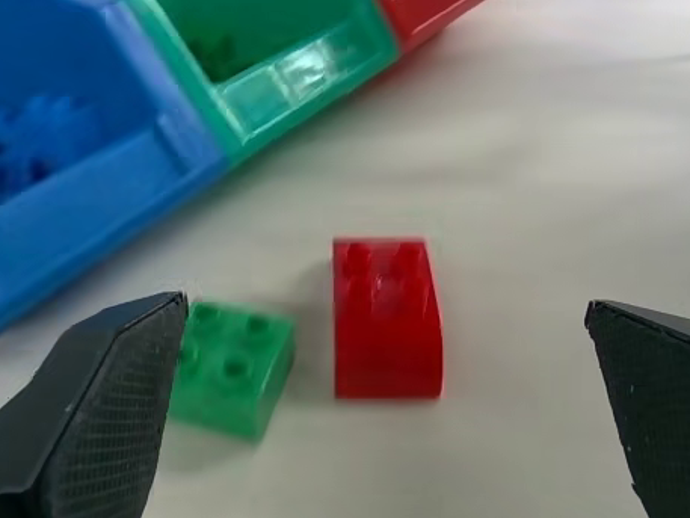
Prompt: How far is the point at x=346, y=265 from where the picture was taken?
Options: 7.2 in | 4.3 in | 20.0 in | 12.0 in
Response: 7.2 in

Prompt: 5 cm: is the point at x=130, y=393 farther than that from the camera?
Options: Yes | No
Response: Yes

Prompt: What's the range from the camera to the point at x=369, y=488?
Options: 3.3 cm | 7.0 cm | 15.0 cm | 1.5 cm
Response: 15.0 cm

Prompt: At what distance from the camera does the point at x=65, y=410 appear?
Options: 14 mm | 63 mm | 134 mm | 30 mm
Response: 63 mm

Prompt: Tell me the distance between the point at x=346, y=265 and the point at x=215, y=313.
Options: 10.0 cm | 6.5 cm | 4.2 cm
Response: 4.2 cm

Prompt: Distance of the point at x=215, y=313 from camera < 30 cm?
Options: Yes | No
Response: Yes

